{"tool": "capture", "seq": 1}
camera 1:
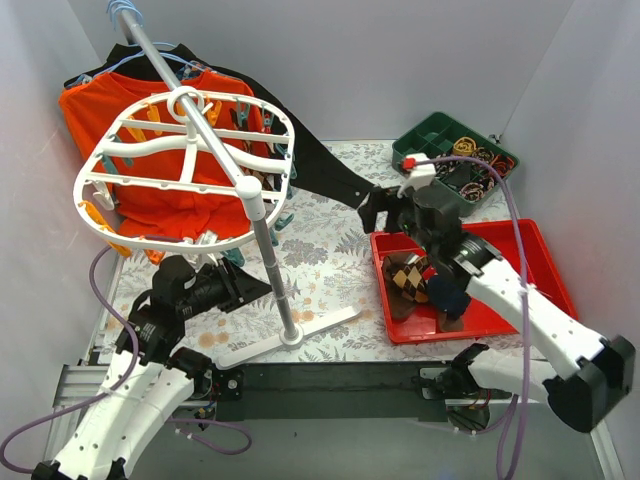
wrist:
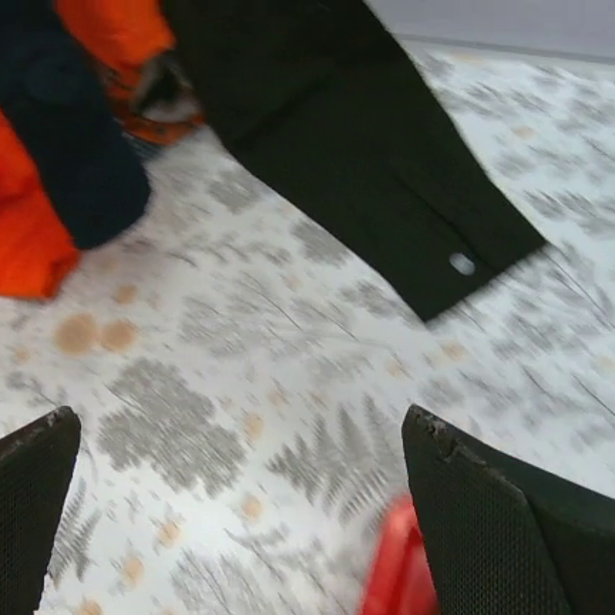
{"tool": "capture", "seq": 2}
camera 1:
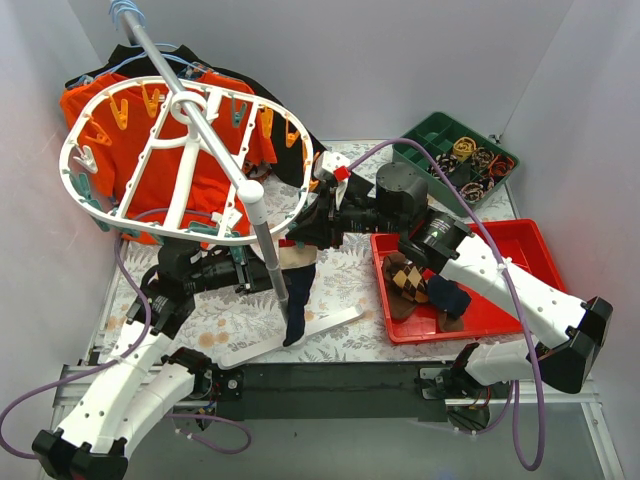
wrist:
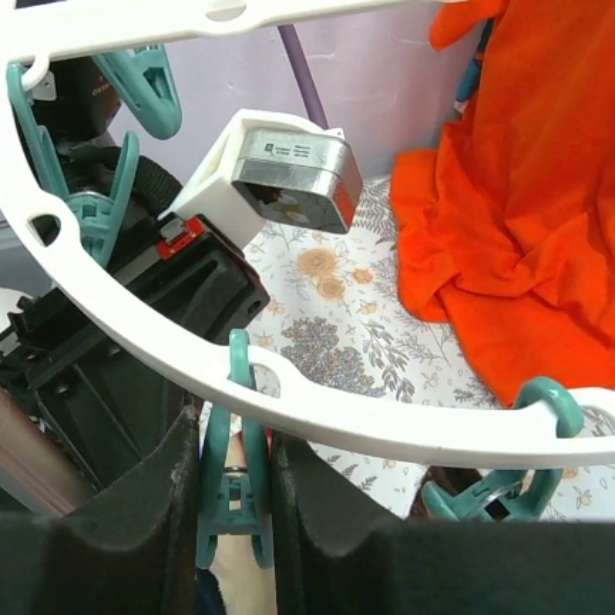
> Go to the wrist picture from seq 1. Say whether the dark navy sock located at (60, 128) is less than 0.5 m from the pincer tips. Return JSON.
{"answer": true}
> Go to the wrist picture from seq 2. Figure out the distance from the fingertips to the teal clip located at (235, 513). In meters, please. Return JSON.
{"answer_m": 0.034}
